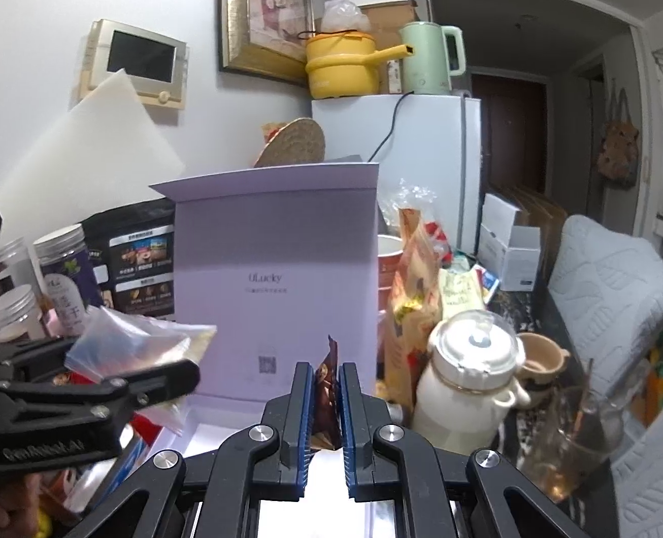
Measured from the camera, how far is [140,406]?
11.0cm

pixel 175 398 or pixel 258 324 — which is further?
pixel 258 324

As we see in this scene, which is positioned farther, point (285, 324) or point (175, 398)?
point (285, 324)

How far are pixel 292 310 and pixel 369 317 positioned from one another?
76 mm

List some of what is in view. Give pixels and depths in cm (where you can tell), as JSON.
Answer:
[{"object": "white lidded pot", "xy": [469, 384], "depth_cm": 22.7}, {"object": "glass", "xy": [571, 440]}, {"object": "brown chocolate packet", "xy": [327, 379]}, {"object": "lilac box", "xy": [282, 273], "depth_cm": 30.7}]

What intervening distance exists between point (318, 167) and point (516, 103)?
3721mm

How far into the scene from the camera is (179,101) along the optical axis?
1.627 feet

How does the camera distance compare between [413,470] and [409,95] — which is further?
[409,95]

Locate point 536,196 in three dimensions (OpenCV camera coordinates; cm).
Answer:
(88.1, -32.4, 111.6)

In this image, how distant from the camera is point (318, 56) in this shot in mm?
775

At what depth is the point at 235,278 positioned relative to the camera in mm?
312

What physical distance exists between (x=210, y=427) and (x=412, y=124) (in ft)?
2.83

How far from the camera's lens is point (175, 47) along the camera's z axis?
1.447 feet

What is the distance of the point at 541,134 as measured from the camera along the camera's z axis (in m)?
2.73

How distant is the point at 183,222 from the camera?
320mm

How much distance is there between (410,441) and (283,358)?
25.3 cm

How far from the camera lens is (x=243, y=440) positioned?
68mm

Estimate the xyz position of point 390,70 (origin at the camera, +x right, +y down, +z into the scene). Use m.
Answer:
(0.205, -0.693, 0.917)
